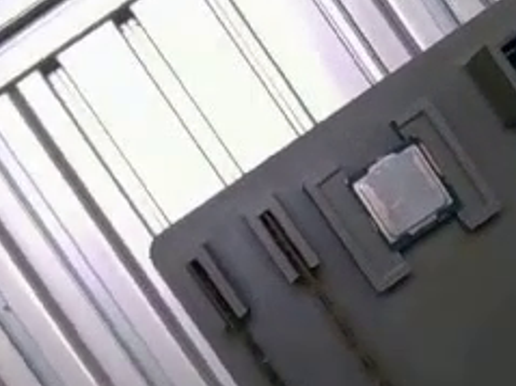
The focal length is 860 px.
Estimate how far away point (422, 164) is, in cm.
36.1
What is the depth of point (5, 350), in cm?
37.9
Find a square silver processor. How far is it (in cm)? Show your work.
Location: (402, 193)
Opposite edges: (381, 158), (425, 230)
Size in pixels = √((425 − 381)² + (230 − 158)²) = 84 px
Real size ≈ 3.5 cm
Distance from the camera = focal length × real size ÷ size in pixels = 860 × 3.5 ÷ 84 = 35.8 cm
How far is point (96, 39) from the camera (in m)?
0.377
